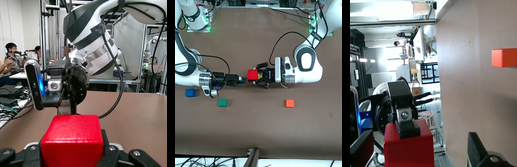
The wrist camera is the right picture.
the block at 409,155 camera distance (centimeters)	15
the block at 409,155 lateral displacement (centimeters; count left as positive)	+1
